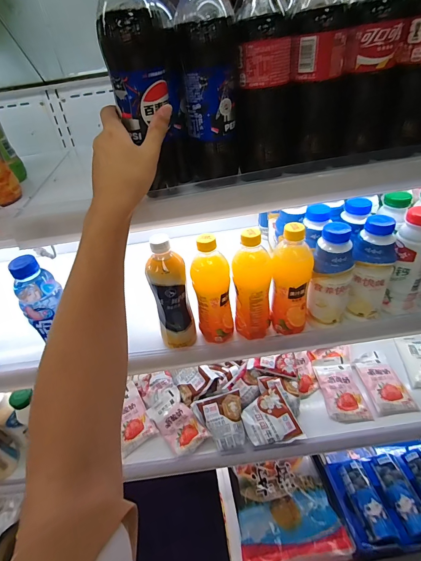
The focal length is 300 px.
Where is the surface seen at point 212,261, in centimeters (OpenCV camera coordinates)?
(0.2, -3.1, 45.8)

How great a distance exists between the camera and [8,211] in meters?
0.390

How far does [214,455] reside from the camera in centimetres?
67.1

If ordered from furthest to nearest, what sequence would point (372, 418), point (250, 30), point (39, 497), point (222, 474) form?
point (222, 474), point (372, 418), point (250, 30), point (39, 497)

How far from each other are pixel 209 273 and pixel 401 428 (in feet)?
1.863

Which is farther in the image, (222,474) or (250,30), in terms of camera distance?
(222,474)

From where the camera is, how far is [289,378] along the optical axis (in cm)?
73.5

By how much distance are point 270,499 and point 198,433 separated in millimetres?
215

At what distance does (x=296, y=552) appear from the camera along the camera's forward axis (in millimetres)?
666

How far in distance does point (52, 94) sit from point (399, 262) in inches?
28.74

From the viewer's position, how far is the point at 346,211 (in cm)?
52.7

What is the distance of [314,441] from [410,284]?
15.04 inches

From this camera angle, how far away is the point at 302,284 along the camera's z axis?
0.485m

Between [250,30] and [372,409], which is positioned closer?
[250,30]

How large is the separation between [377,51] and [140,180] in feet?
0.987

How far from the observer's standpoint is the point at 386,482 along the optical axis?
2.335 feet

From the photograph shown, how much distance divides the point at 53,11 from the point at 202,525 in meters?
1.315

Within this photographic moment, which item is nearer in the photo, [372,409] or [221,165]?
[221,165]

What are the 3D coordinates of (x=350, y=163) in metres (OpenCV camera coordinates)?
(0.193, -0.165, 0.420)

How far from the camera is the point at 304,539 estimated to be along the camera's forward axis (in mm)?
673

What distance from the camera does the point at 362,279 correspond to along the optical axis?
50.1cm

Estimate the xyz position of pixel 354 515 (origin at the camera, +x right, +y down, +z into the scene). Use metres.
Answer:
(0.290, 0.474, 0.684)

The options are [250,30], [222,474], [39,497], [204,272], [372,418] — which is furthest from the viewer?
[222,474]
